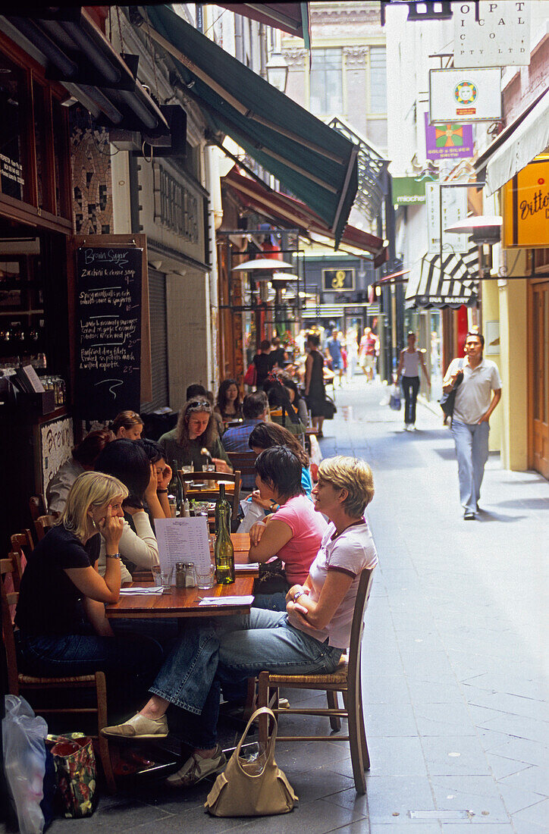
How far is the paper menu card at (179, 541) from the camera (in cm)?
436.3
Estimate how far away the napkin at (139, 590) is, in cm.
439.8
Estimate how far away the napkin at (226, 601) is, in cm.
416.8
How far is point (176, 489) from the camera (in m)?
6.426
